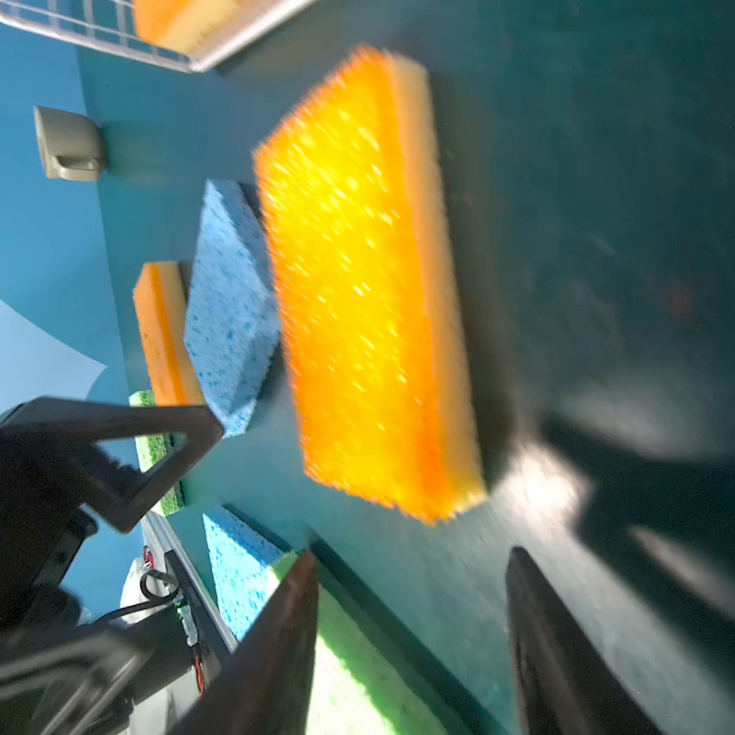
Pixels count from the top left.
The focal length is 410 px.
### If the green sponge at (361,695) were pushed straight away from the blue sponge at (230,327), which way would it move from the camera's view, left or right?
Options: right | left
right

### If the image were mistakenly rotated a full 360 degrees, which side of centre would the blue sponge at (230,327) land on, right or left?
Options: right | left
left

